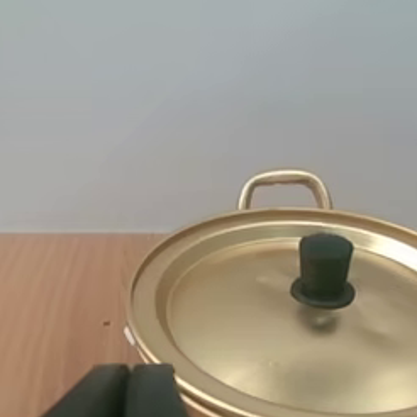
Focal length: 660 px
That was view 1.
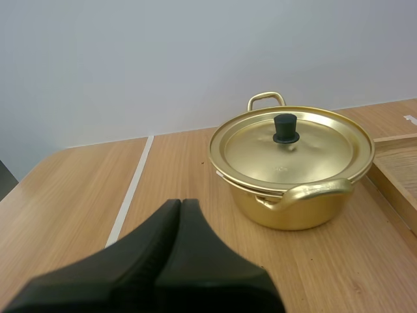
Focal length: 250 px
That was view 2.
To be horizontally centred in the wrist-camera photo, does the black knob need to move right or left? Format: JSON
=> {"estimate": "left"}
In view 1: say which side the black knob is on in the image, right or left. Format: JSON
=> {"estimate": "right"}
